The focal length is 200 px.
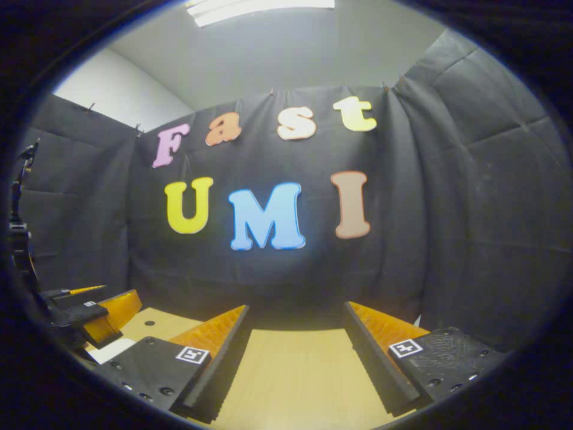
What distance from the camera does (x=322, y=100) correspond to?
2.738 ft

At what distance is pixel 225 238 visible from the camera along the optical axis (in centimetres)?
84.7

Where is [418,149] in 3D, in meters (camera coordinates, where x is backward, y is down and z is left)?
(-0.703, -0.359, -0.619)

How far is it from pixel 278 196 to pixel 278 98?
0.64 meters

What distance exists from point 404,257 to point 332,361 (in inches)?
21.87

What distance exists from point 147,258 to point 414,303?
1.45 meters

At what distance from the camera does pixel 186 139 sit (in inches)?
38.07

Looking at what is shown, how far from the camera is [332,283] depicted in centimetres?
74.8

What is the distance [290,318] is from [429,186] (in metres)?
0.92

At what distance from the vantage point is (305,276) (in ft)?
2.53

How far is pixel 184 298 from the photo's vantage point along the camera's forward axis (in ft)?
2.96

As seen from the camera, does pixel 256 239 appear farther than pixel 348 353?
Yes

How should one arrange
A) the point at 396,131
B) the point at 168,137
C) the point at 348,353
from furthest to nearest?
the point at 168,137, the point at 396,131, the point at 348,353

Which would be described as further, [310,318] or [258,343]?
[310,318]

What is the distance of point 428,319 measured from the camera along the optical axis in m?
0.57

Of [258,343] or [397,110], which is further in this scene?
[397,110]

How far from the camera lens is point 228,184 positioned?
33.86 inches

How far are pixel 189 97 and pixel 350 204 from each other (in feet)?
7.56

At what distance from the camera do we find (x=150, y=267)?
894 millimetres

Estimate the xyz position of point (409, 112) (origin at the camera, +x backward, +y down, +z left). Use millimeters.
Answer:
(-725, -629, -644)

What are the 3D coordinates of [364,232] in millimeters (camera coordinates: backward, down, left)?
(-739, 81, -320)

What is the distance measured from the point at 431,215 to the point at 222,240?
94.7 cm

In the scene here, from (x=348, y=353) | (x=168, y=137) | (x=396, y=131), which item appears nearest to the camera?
(x=348, y=353)
